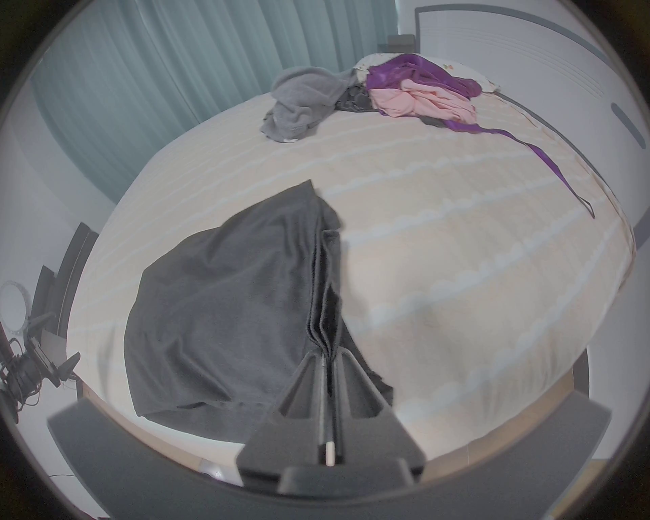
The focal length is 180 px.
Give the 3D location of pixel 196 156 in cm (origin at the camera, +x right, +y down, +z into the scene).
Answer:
(-39.7, -32.2, 41.9)

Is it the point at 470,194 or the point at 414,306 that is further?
the point at 470,194

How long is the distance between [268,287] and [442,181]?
232 millimetres

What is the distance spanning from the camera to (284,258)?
0.490 ft

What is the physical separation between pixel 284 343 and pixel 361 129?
0.357 meters

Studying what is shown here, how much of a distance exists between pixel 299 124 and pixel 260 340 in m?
0.344

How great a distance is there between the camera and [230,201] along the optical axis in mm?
242

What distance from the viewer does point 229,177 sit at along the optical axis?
0.924ft

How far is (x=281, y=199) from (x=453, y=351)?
211 millimetres

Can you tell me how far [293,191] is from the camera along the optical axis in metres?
0.184

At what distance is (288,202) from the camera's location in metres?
0.177

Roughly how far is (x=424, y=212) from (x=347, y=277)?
110 millimetres

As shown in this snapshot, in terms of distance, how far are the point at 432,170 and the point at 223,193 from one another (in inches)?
12.56

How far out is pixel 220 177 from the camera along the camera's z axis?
29.2cm

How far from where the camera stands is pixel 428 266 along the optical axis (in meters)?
0.141

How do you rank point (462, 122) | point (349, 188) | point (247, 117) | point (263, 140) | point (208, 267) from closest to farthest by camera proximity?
point (208, 267)
point (349, 188)
point (462, 122)
point (263, 140)
point (247, 117)

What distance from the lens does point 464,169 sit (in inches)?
7.39

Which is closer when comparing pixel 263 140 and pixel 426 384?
pixel 426 384

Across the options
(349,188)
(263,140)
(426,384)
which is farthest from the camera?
(263,140)

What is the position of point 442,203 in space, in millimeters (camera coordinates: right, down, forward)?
(131, -64, 169)

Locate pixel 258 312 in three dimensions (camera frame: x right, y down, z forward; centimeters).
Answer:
(-5.2, 4.1, 13.0)

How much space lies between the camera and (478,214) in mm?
153

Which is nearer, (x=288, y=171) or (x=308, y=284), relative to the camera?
(x=308, y=284)
